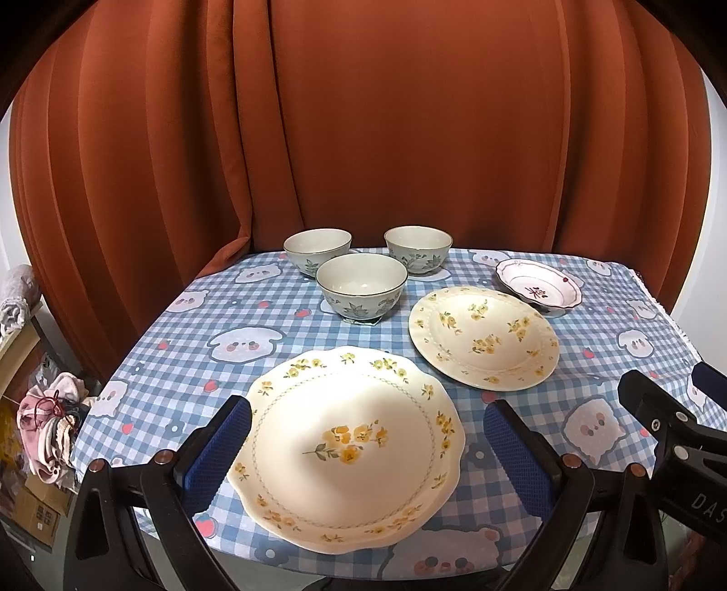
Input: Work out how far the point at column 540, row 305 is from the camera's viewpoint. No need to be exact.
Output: 40 cm
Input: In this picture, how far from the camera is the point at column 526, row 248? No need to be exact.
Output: 59 cm
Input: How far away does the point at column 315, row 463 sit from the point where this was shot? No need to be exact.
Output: 23 cm
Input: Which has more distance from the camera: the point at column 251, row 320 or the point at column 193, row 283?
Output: The point at column 193, row 283
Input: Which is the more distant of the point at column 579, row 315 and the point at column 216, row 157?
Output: The point at column 216, row 157
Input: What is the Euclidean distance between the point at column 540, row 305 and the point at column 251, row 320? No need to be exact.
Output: 47 cm
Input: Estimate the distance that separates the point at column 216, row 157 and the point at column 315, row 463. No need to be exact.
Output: 65 cm
